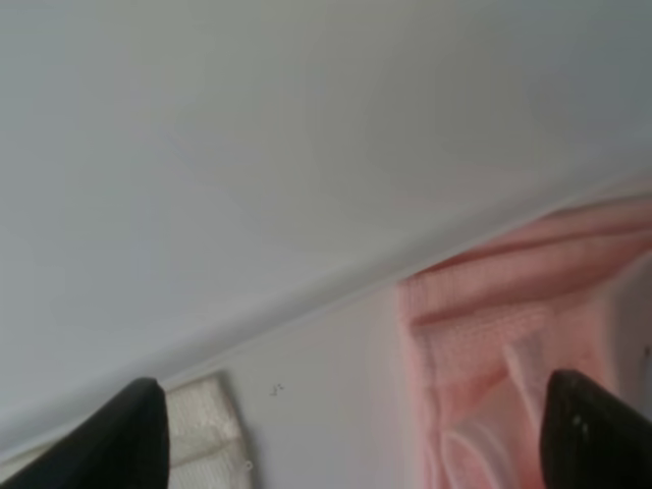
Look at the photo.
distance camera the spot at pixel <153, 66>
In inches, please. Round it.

7 inches

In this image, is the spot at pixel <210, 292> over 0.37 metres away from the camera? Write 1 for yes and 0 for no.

0

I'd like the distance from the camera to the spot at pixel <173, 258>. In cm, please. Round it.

20 centimetres

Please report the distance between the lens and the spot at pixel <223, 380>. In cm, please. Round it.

21 centimetres

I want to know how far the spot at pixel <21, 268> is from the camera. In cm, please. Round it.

19 centimetres

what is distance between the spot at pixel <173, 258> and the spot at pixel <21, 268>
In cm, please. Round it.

4 centimetres

